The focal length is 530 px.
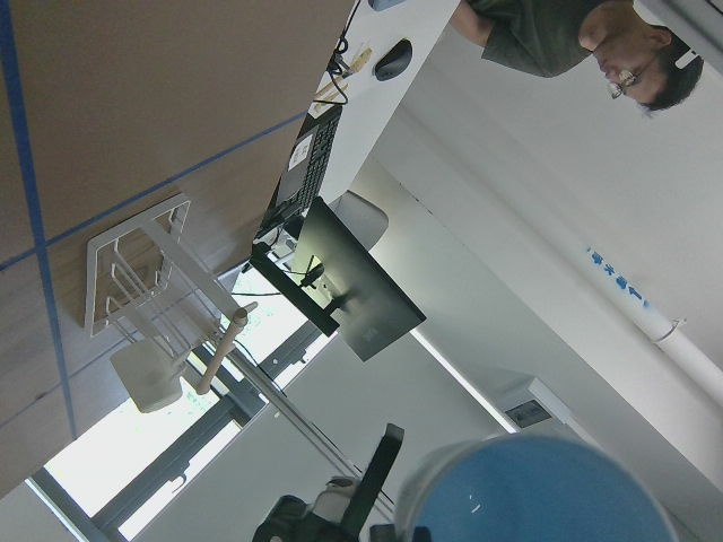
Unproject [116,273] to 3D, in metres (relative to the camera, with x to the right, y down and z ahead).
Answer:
(-0.313, 0.000, 0.671)

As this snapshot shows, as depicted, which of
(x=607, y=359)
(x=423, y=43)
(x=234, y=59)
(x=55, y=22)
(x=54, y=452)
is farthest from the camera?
(x=607, y=359)

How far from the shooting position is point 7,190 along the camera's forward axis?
0.412 metres

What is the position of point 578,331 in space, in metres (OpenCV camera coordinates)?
(0.971, 0.257, 2.352)

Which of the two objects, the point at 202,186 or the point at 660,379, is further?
the point at 660,379

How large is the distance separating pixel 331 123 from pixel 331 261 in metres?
0.295

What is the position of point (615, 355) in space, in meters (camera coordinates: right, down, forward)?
(1.137, 0.364, 2.360)

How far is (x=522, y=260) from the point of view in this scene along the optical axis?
242.4 cm

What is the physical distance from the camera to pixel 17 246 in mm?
476

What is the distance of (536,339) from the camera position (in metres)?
2.416

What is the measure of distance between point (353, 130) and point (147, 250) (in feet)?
2.575

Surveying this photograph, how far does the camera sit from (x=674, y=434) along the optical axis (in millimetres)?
2290

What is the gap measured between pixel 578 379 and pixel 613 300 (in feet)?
1.326

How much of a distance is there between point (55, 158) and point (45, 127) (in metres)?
0.040

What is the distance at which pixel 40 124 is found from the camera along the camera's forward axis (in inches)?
15.26

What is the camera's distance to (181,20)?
41.9 cm

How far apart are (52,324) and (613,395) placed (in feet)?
7.516

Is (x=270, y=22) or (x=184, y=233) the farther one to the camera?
(x=184, y=233)

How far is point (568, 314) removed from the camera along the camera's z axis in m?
2.373

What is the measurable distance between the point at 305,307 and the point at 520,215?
162.0 cm

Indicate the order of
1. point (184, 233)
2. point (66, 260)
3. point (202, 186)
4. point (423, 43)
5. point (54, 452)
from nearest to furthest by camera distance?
point (66, 260), point (202, 186), point (184, 233), point (54, 452), point (423, 43)

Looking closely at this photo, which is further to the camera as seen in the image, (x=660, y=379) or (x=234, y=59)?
(x=660, y=379)

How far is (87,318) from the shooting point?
70.3 cm
